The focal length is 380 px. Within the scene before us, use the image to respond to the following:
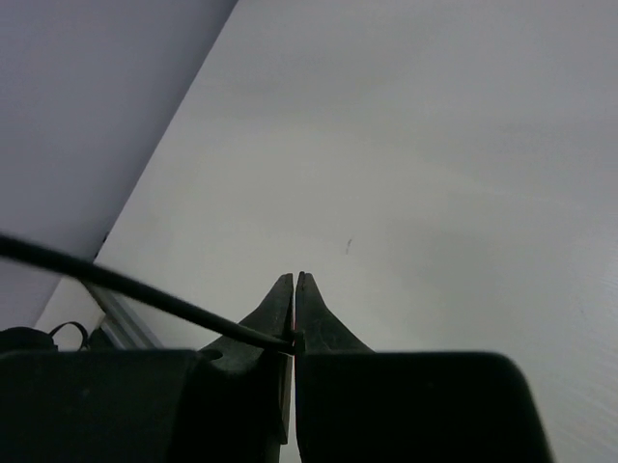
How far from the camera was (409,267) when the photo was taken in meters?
0.29

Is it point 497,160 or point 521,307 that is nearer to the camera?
point 521,307

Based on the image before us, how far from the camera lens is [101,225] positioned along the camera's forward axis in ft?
2.14

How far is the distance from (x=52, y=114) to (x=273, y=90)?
34.8 centimetres

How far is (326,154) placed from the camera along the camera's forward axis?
1.247 ft

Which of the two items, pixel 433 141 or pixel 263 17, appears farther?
pixel 263 17

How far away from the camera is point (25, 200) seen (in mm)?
568

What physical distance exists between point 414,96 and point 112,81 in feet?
1.64

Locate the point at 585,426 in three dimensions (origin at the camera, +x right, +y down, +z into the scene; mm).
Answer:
(143, 100, 197)

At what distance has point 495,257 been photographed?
0.25 meters

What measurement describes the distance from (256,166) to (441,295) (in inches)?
10.37

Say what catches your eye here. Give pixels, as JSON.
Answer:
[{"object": "thin black cable", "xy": [115, 280]}]

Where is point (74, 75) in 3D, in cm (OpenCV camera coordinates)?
(-35.4, -23.8, 56.6)

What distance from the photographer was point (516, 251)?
246mm

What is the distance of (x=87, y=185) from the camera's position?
2.035 ft

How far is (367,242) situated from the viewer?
0.32m

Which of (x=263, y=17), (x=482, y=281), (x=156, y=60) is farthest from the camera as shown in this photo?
(x=156, y=60)

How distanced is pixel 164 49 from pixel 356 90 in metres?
0.42
